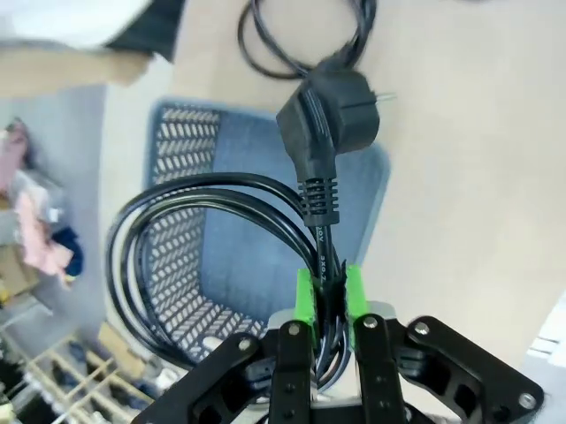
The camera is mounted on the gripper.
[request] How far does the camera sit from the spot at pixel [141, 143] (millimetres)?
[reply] Looks like 1547mm.
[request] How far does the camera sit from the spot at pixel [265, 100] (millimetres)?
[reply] Looks like 367mm.
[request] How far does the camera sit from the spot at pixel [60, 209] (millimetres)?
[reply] Looks like 1931mm.
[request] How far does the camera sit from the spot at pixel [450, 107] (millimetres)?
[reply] Looks like 302mm.
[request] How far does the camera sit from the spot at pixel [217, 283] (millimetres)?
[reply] Looks like 462mm.
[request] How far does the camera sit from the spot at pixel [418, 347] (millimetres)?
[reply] Looks like 95mm.
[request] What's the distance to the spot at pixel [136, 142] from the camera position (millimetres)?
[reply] The camera is 1560mm from the spot at pixel [136, 142].
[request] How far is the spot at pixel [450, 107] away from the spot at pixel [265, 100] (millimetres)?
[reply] About 214mm apart.
